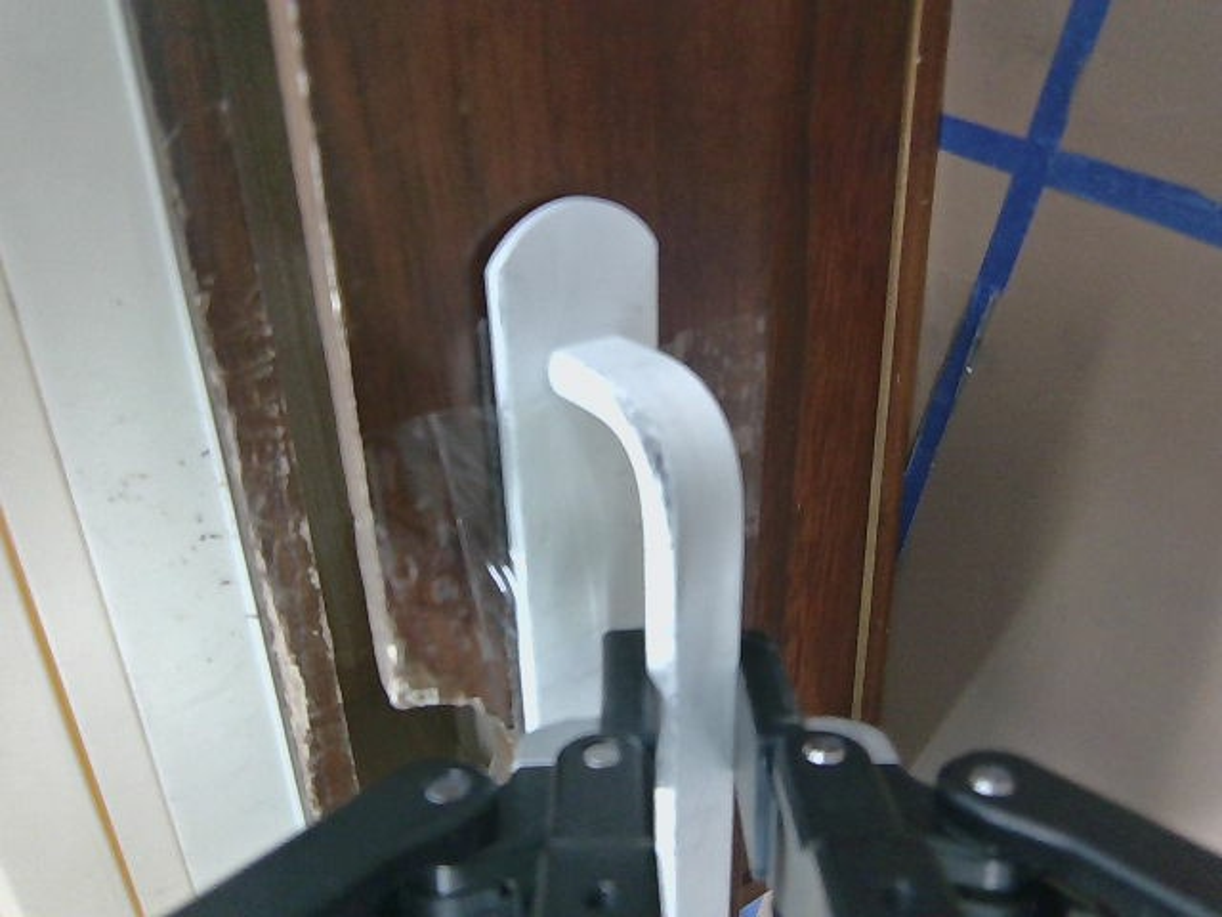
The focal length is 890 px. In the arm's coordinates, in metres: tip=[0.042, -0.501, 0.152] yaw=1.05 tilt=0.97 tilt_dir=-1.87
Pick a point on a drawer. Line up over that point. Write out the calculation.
Drawer: pixel (766, 230)
Spot straight below the gripper: (1140, 470)
Gap right in the image ≈ -0.047 m
Gap up in the image ≈ 0.068 m
Image right, in the arm's axes = (cos(yaw), sin(yaw)) = (cos(1.05), sin(1.05)) = (0.498, 0.867)
Image up, in the arm's axes = (-sin(yaw), cos(yaw)) = (-0.867, 0.498)
Move = gap right × image right + gap up × image up = -0.047 × (0.498, 0.867) + 0.068 × (-0.867, 0.498) = (-0.082, -0.007) m
Goal = tip + move = (0.042, -0.501) + (-0.082, -0.007) = (-0.040, -0.508) m
Length of the move = √((-0.082)² + (-0.007)²) = 0.082 m
Lined up before moving (within 0.02 m)? 0.082 ≥ 0.02, so no
